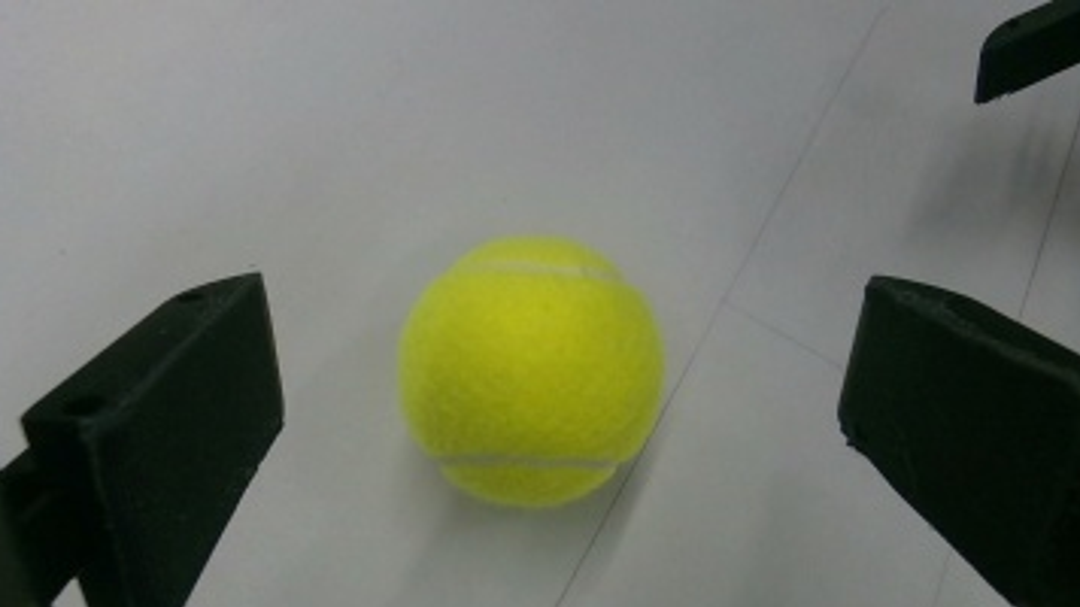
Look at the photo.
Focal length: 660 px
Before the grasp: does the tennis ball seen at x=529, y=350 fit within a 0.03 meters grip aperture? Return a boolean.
false
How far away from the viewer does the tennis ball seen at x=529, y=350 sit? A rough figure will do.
0.14 meters
